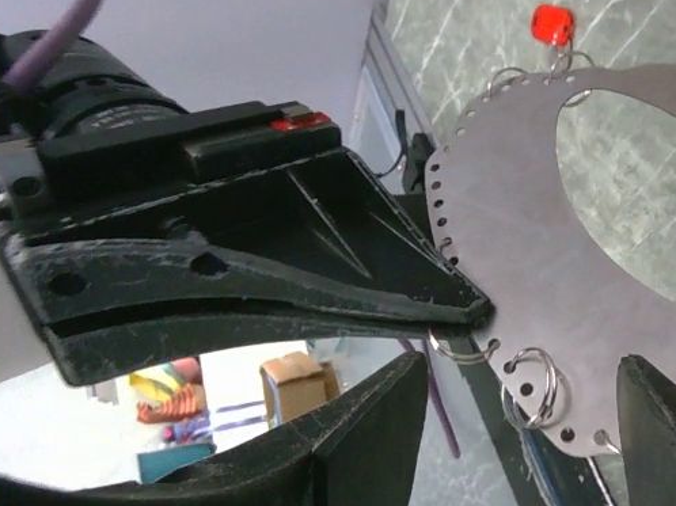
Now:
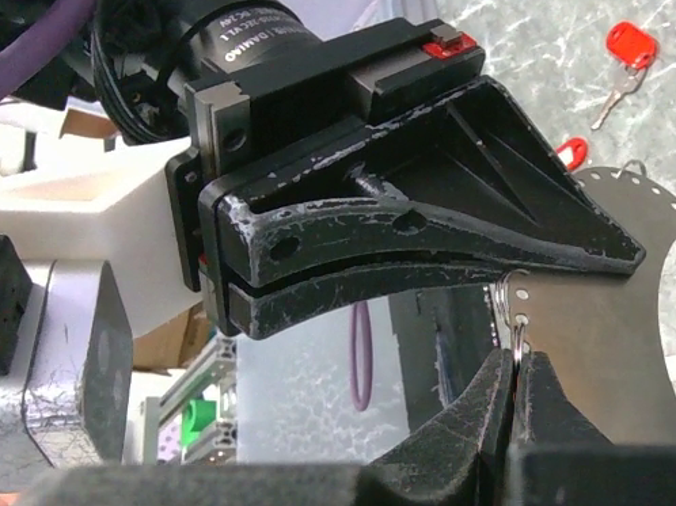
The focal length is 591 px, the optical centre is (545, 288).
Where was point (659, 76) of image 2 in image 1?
[583, 42]
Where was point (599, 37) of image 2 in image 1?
[526, 30]
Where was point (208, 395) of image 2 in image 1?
hidden
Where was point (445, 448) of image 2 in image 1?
on the gripper
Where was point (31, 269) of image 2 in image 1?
out of view
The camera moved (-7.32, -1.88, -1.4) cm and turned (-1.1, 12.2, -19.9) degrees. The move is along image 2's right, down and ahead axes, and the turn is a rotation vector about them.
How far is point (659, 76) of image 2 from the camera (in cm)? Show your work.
Same point in image 1: (583, 42)
Lens distortion: small
Without the rotation = (583, 42) rotated by (1.1, -12.2, 19.9) degrees = (543, 36)
Parallax in x = 543 − 659 = -116 px
Pixels from centre = 543 − 545 = -2 px
Depth = (focal length × move right − pixels from centre × move ahead) / parallax = (591 × (-7.32) − (-2) × (-1.4)) / (-116) = (-4326.12 − 2.8) / (-116) = -4328.92 / (-116) = 37.3 cm
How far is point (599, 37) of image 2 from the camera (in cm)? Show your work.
Same point in image 1: (526, 30)
Lens distortion: small
Without the rotation = (526, 30) rotated by (1.1, -12.2, 19.9) degrees = (494, 0)
Parallax in x = 494 − 599 = -105 px
Pixels from centre = 494 − 545 = -51 px
Depth = (focal length × move right − pixels from centre × move ahead) / parallax = (591 × (-7.32) − (-51) × (-1.4)) / (-105) = (-4326.12 − 71.4) / (-105) = -4397.52 / (-105) = 41.9 cm
